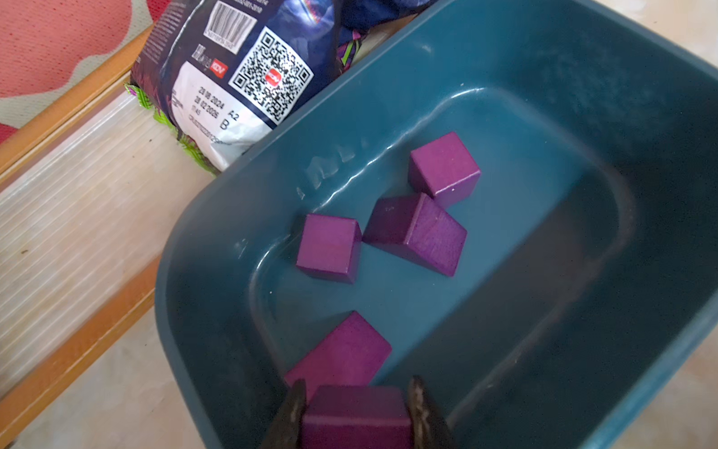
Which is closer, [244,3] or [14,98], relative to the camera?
[244,3]

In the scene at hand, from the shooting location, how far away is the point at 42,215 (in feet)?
0.734

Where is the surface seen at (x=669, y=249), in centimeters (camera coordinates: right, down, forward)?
(14.2, 1.1, 14.3)

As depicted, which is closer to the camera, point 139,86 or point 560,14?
point 560,14

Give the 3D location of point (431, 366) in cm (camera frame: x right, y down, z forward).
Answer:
(3.8, 7.0, 16.3)

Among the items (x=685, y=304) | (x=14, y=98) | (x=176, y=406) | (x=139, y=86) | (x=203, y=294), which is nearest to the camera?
(x=685, y=304)

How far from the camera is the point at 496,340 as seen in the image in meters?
0.163

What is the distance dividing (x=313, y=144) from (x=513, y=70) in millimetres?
135

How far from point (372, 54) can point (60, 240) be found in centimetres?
25.1

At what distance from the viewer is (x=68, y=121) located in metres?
0.231

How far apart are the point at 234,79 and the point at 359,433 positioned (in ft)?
0.485

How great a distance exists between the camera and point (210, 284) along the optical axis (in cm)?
15.3

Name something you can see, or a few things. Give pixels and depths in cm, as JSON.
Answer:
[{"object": "storage bin", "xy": [579, 73], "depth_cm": 16.4}]

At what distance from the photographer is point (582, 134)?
18.4 centimetres

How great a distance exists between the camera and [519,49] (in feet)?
0.592

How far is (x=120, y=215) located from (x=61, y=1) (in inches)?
7.19

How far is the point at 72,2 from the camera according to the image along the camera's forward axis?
24.4cm

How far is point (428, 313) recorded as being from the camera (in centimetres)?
17.1
